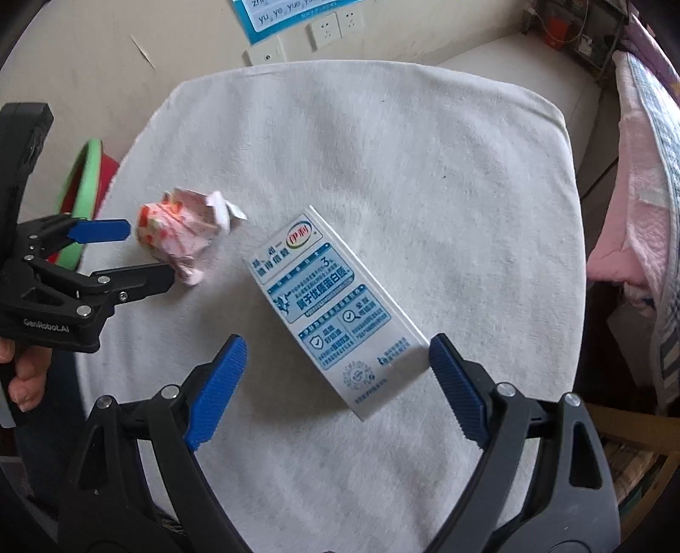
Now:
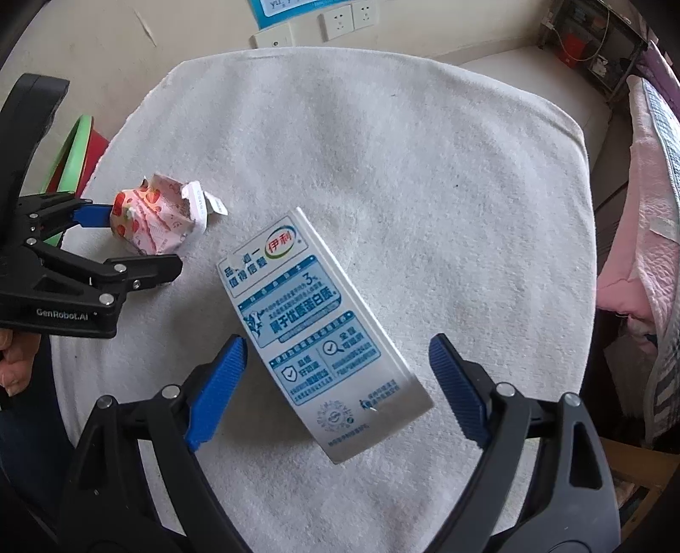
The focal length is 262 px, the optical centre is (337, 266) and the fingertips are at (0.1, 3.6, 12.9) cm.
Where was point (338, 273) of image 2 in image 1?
[349, 255]
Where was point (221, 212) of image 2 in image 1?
[240, 217]
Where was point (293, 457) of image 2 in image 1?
[321, 429]
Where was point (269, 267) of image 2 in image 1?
[291, 256]
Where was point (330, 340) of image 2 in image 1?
[348, 309]
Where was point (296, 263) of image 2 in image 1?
[314, 250]
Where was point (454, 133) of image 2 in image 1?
[440, 130]
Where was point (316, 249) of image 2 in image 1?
[329, 238]
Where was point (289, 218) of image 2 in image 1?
[304, 215]
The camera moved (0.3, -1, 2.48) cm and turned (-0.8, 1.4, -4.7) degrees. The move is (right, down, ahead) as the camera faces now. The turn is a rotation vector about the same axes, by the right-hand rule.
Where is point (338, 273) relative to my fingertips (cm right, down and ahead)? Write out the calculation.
Match in image 1: (349, 255)
Lens distortion: small
Without the rotation = (349, 255) rotated by (0.8, -1.4, 4.7) degrees = (344, 252)
Disparity in y = 252 - 273 = -21 px
Pixels from centre = 252 - 266 = -14 px
Depth = (focal length * move down - pixels from centre * move ahead) / disparity = (262 * (-1) - (-14) * 2.48) / (-21) = (-262 - (-34.72)) / (-21) = -227.28 / (-21) = 10.8 cm
Right of the camera = (x - centre x) * depth / focal length = (338 - 337) * 10.8 / 262 = 0.0 cm
Down from the camera = (y - centre y) * depth / focal length = (273 - 266) * 10.8 / 262 = 0.3 cm
From the fingertips = (right, down, depth) - fingertips = (0.0, 0.3, 10.8) - (0.1, 3.6, 12.9) = (-0.1, -3.3, -2.1) cm
Between the fingers? no
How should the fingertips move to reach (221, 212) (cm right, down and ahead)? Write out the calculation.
Match in image 1: (240, 217)
Lens distortion: too large to triangulate
Depth ≈ 15.8 cm
Right of the camera ≈ -7.7 cm
Down from the camera ≈ -3.5 cm
From the fingertips = (right, down, depth) - fingertips = (-7.7, -3.5, 15.8) - (0.1, 3.6, 12.9) = (-7.8, -7.1, 2.9) cm
Between the fingers? no
